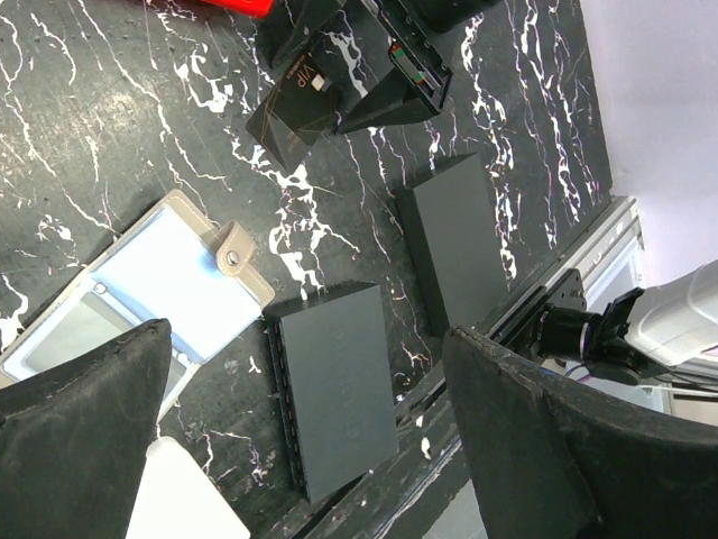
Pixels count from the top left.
**please estimate depth for the point at (456, 469)
[inches]**
approximately 21.3 in

**please estimate depth for the point at (150, 84)
[inches]**
approximately 11.8 in

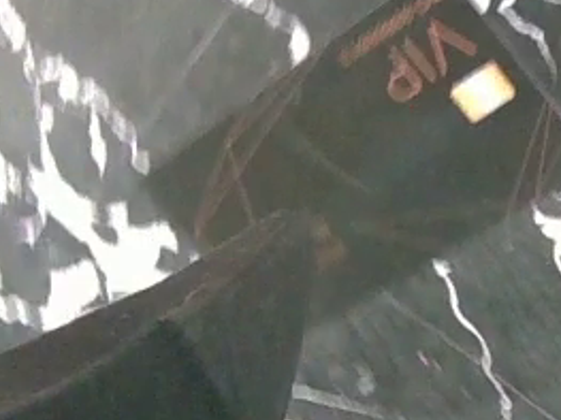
**please estimate depth for the point at (314, 62)
[inches]**
approximately 7.4 in

**please estimate depth for the point at (534, 412)
[inches]**
approximately 8.8 in

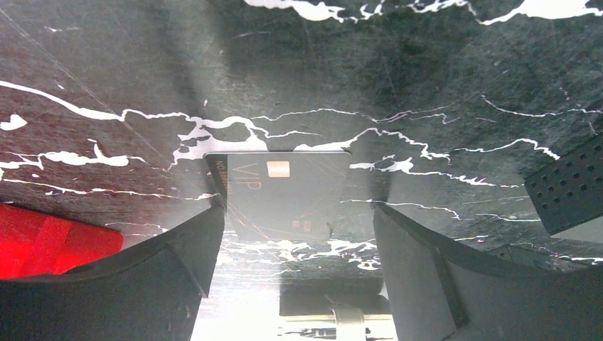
**please estimate depth for the point at (313, 278)
[inches]**
approximately 10.2 in

**please estimate depth for the point at (126, 148)
[inches]**
approximately 4.2 in

